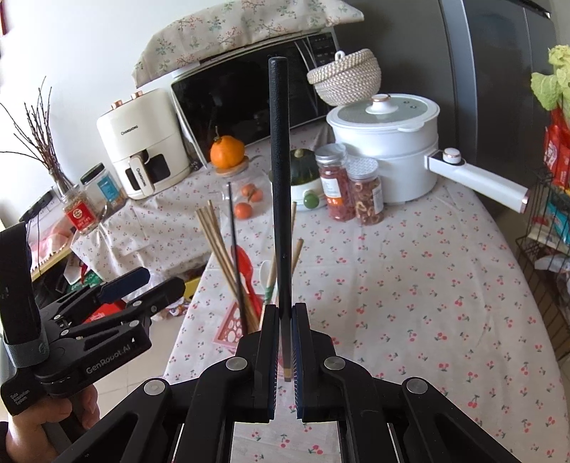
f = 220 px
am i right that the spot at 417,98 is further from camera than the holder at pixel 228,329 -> yep
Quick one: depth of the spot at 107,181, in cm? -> roughly 66cm
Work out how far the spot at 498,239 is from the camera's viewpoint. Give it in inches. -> roughly 14in
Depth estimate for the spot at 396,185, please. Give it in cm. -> roughly 47cm
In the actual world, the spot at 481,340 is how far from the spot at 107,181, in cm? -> roughly 95cm
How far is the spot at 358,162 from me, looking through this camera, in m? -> roughly 0.44m
